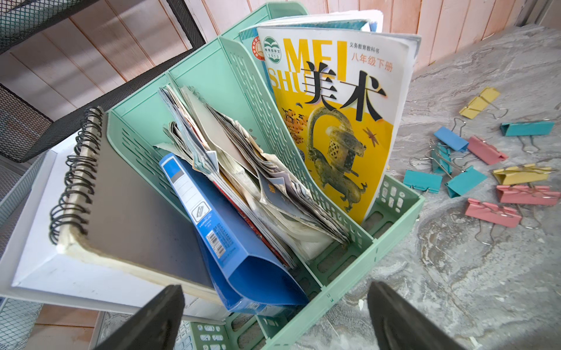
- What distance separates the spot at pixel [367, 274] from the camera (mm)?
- 288 millimeters from the camera.
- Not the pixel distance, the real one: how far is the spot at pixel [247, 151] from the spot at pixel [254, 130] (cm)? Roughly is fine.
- Around 19 centimeters.
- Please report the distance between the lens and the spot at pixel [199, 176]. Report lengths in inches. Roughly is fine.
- Around 8 inches.
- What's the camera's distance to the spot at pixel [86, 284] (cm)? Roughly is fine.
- Around 15 centimeters.
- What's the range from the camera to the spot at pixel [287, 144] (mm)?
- 283 millimeters.
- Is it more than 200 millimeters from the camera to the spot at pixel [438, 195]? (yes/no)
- Yes
